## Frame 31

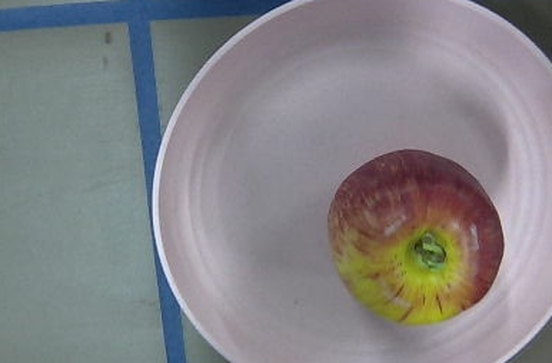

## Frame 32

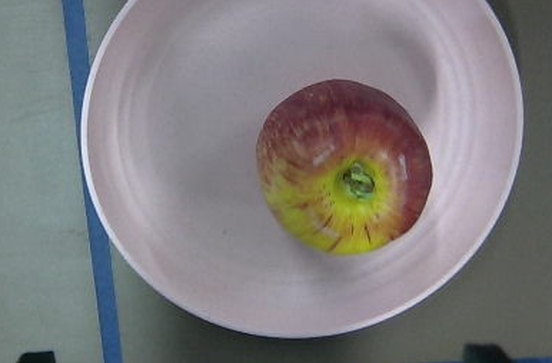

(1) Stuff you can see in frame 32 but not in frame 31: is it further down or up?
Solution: down
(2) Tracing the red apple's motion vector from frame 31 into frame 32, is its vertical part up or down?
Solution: up
